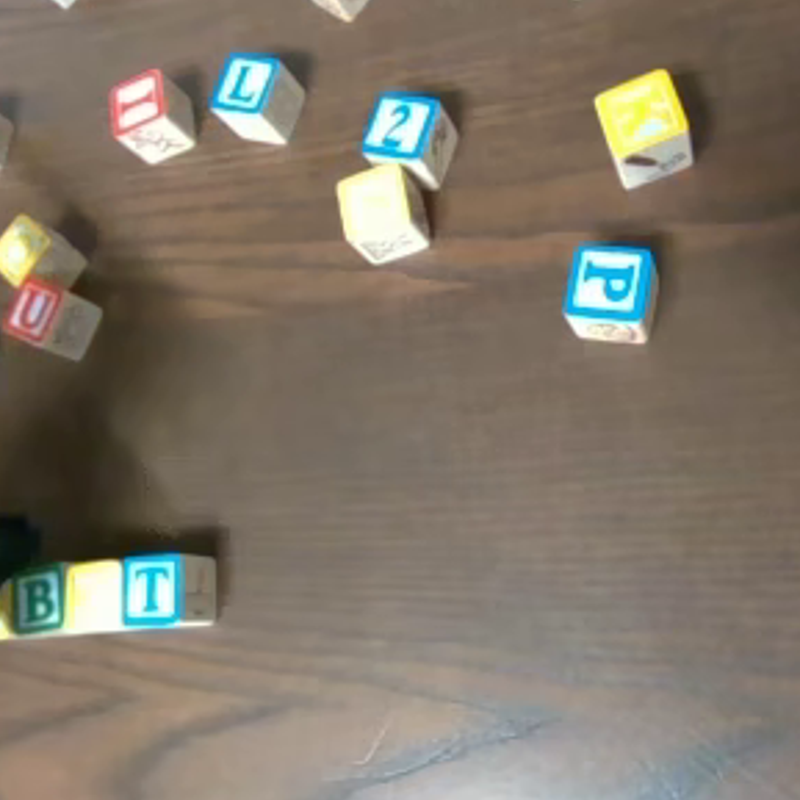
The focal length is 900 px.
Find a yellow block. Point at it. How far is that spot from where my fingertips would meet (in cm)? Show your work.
Where the fingertips would meet: pixel (396, 744), depth ≈ 9.5 cm
Yellow block: pixel (643, 123), depth ≈ 35.2 cm
Forward = object depth - fingertip depth = 35.2 - 9.5 = 25.7 cm
Right of the fingertips ≈ 9.6 cm
Down from the fingertips ≈ -14.9 cm
Distance = sqrt(forward^2 + right^2 + down^2) = sqrt(25.7^2 + 9.6^2 + (-14.9)^2) = 31.2 cm
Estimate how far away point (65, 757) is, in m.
0.418
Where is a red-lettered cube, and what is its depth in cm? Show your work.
Position in the image: (150, 103)
Edge pixels: (132, 78), (170, 155)
Apparent size = sqrt((170 - 132)^2 + (155 - 78)^2) = 86 px
Physical size ≈ 4.1 cm
Depth = focal length * physical size / apparent size = 900 * 4.1 / 86 = 42.9 cm
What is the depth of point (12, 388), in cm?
47.8
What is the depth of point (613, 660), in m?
0.342
